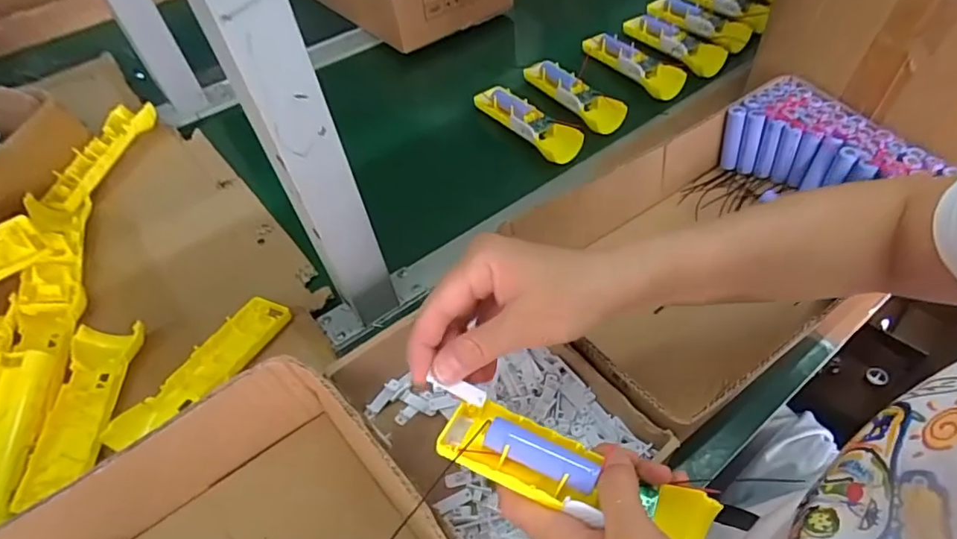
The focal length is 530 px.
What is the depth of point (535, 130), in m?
0.635
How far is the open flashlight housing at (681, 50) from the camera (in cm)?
74.6
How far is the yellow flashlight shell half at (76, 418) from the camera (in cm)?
43.4
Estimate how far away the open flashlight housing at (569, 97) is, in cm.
68.2
